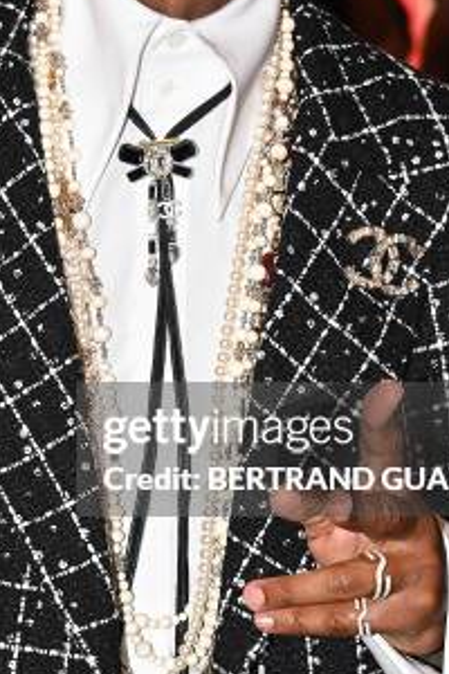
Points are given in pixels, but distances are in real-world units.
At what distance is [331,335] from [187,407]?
153 millimetres

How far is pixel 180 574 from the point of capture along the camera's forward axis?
2306 millimetres

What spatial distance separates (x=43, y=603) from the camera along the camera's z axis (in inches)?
87.0

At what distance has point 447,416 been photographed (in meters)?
2.42

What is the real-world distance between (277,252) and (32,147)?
0.84 ft

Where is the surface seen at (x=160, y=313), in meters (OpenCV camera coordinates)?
(-0.06, -0.02, 2.34)

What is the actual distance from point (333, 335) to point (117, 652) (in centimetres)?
37

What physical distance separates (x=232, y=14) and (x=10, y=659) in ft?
2.21

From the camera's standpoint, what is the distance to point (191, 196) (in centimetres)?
240

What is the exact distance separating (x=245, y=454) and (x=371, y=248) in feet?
0.81

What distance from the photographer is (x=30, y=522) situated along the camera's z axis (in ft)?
7.23

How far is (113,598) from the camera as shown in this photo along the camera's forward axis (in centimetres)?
223

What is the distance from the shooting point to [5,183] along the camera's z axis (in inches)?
91.4

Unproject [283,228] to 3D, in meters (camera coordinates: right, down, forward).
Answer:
(0.06, -0.11, 2.38)

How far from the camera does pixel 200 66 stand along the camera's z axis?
2402 millimetres

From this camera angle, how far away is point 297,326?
234cm

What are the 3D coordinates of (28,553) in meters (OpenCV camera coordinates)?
(-0.18, 0.19, 2.20)

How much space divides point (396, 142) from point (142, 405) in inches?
14.8
